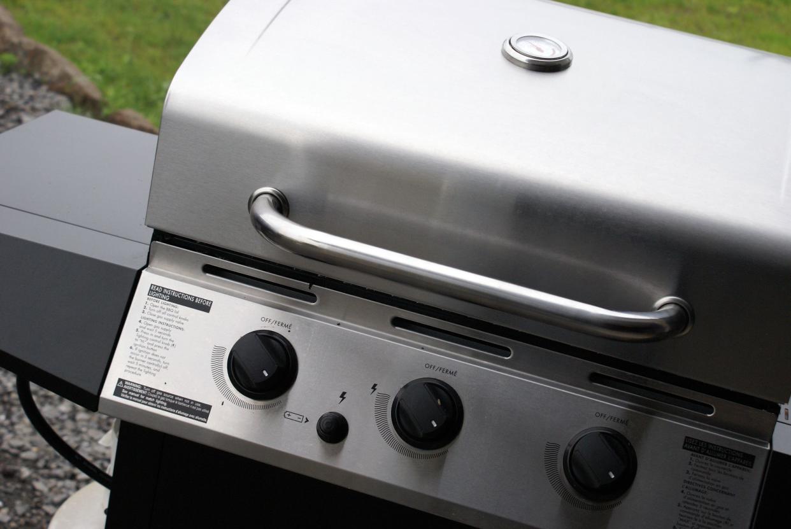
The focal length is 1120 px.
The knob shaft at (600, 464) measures 57 millimeters across.
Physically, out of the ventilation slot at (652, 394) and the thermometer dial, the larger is the ventilation slot.
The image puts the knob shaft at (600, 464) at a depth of 887 millimeters.
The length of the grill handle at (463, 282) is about 349 millimeters.
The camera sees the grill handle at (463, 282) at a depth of 865 millimeters.
